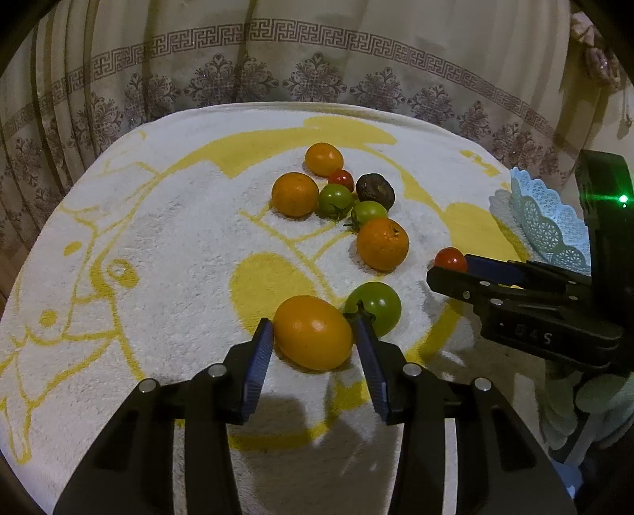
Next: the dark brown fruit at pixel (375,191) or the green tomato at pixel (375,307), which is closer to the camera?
the green tomato

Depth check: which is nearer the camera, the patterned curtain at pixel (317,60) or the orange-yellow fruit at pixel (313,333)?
the orange-yellow fruit

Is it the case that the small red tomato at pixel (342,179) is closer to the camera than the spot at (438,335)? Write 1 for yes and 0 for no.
0

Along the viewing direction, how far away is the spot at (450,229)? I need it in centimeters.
22.2 centimeters

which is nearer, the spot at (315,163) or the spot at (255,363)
the spot at (255,363)

